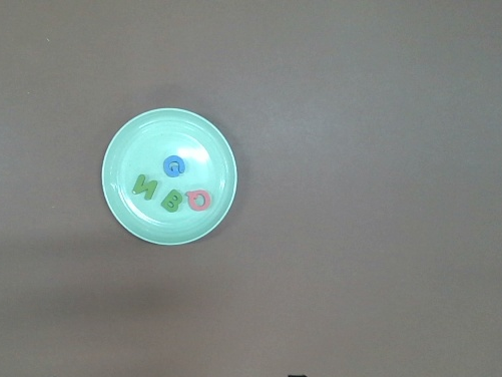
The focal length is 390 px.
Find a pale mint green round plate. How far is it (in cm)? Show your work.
Position in the image: (168, 164)
Edges: (169, 108), (169, 244)
Size in pixels = 244 - 108 = 136 px
Real size ≈ 19.7 cm
Distance = focal length × real size / size in pixels = 390 × 19.7 / 136 = 56.5 cm
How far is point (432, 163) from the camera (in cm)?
58.0
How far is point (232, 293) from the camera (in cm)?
62.0
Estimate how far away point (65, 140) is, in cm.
58.6
